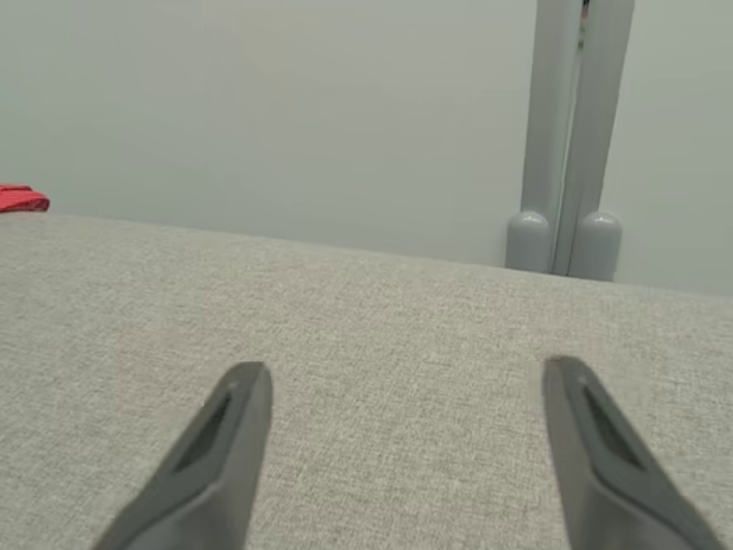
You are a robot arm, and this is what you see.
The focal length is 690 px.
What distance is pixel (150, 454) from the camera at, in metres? 0.221m from the camera.
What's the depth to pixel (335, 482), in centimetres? It's roughly 20.6cm from the lens.
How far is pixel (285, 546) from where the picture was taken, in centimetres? Estimated at 18.7cm.
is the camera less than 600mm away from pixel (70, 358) Yes
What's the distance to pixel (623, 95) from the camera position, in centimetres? Approximately 55.8cm.
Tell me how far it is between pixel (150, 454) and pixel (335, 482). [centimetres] Approximately 6.3cm.
